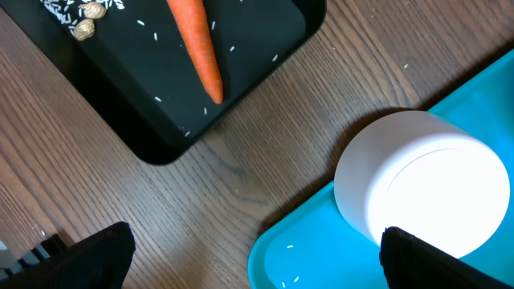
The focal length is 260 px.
**Say whether the carrot located at (186,15) is less than 40 cm from the pincer tips.
[A] Yes
[B] No**
A

**Which ways, and how much each, should the gripper shift so its fingertips land on the teal tray located at (311,251)?
[A] 5 cm right; 13 cm up; 11 cm forward
[B] 5 cm left; 13 cm up; 11 cm forward
[C] 5 cm left; 13 cm down; 11 cm forward
[D] 5 cm right; 13 cm down; 11 cm forward**
D

**need to line the fingers up with the black tray located at (125,68), which way, left or right?
[A] left
[B] right**
A

**In the hand cam, gripper up or down to aim squarely at the black tray located at (125,68)?
[A] up
[B] down**
A

**How much more must the gripper move forward for its fingers to be level with the black tray located at (125,68)?
[A] 17 cm
[B] 60 cm
[C] 32 cm**
A

